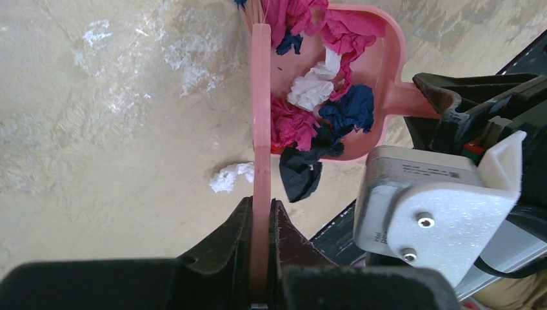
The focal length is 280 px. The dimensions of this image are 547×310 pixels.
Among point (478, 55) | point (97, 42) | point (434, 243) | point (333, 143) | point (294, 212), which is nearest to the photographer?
point (434, 243)

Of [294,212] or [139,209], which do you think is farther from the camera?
[294,212]

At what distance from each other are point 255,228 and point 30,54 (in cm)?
22.8

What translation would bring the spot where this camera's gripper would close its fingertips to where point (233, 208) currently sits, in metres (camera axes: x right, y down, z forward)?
(-0.048, 0.040, 0.203)

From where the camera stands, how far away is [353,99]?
0.792 feet

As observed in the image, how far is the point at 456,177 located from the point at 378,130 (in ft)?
0.53

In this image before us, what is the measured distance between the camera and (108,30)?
207 mm

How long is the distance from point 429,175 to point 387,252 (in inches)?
1.39

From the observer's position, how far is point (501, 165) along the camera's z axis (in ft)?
0.32

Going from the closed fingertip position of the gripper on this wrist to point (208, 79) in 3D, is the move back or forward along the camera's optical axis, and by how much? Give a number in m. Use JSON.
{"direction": "forward", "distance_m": 0.098}

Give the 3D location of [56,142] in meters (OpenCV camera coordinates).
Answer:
(-0.202, -0.014, 0.250)

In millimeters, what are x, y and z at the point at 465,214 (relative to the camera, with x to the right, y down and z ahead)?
(62, 19, 91)

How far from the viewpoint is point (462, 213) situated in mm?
91

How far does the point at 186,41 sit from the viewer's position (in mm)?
224

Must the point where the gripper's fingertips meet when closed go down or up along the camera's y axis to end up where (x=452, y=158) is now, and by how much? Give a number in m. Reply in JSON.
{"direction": "up", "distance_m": 0.024}

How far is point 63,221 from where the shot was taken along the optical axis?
0.31m

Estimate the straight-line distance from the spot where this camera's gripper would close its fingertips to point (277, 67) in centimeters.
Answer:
13.3

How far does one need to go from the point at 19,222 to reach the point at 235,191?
23.1 centimetres

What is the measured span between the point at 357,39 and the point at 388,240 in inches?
6.40

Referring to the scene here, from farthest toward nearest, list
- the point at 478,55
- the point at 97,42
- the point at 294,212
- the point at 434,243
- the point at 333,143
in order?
the point at 294,212 → the point at 478,55 → the point at 333,143 → the point at 97,42 → the point at 434,243

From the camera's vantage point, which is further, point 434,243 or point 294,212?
point 294,212

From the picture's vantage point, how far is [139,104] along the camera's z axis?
0.25 meters

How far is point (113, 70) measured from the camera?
22.5 centimetres

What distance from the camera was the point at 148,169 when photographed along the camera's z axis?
0.29m

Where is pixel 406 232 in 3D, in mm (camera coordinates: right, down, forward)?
(47, 27, 100)

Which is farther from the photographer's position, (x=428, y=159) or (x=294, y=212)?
(x=294, y=212)

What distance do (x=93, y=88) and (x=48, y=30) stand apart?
0.05 m
